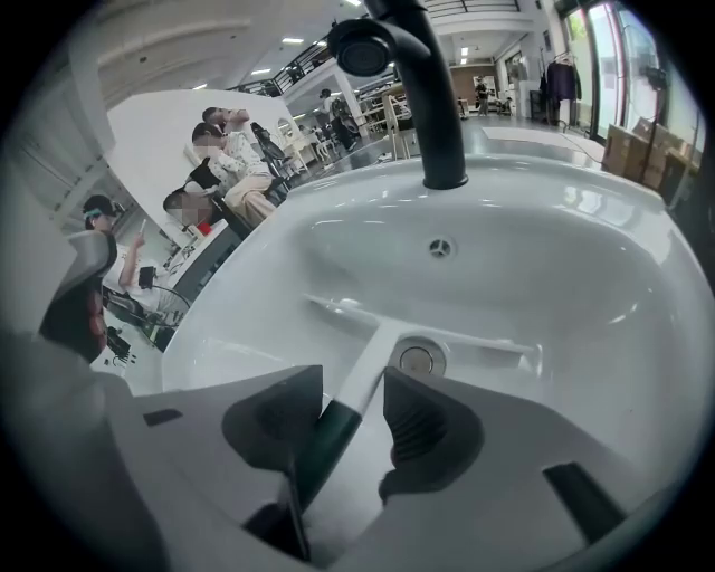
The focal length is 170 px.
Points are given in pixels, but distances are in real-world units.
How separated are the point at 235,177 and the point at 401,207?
4.731 feet

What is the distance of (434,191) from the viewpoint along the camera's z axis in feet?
0.473

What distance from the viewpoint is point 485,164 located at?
134mm

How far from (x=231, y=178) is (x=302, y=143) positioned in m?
3.556

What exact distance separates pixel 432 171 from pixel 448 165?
15 millimetres

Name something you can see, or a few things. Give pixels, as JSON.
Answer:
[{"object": "round metal drain", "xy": [416, 359]}, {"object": "white plastic squeegee", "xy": [379, 336]}]

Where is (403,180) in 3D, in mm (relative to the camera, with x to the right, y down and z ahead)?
(55, -121, 177)

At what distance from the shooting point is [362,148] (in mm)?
2874

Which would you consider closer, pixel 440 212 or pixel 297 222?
pixel 440 212

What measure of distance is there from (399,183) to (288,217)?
182 millimetres

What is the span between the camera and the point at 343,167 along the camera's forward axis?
232.1 cm

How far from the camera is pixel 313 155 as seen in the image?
3.715 m

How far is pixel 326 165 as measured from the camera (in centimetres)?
293.6

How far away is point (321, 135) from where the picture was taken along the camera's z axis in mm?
3399

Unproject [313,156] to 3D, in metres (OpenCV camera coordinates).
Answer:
(-1.108, -3.290, 3.719)

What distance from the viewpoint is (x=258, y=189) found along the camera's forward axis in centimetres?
98.9

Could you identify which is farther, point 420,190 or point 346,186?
point 346,186

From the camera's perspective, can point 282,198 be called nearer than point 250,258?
No
